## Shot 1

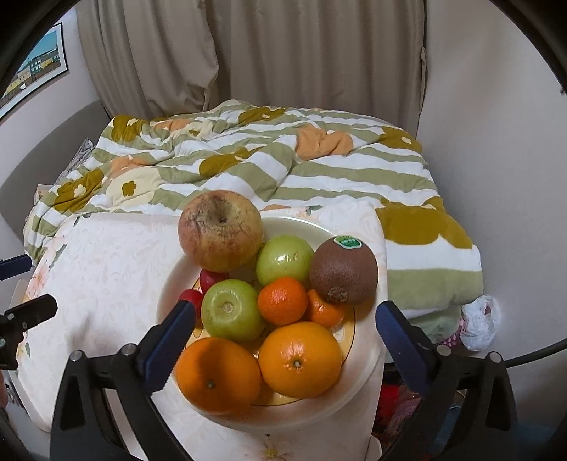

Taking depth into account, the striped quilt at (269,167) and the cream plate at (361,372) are 566 millimetres apart.
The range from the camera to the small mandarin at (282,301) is 142 millimetres.
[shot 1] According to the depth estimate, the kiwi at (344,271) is 140 millimetres from the camera.
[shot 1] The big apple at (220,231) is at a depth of 155 millimetres.
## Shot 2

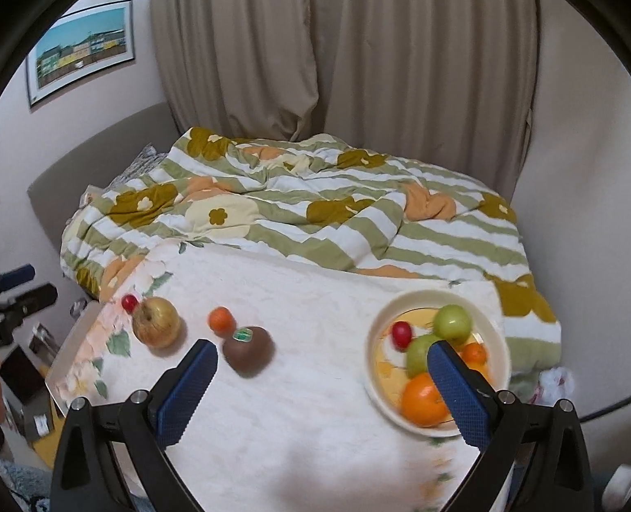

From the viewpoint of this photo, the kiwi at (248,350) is 264 millimetres away.
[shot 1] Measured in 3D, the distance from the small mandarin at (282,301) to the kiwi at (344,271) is 46 millimetres.
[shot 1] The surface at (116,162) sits 735 millimetres from the camera.
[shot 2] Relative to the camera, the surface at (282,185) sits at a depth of 920 millimetres.
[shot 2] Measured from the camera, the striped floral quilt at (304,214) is 780 millimetres away.
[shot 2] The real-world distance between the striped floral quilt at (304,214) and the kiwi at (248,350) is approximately 569 millimetres.
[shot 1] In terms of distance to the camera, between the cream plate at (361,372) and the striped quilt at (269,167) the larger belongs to the striped quilt.
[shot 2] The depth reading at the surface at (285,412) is 242 millimetres.
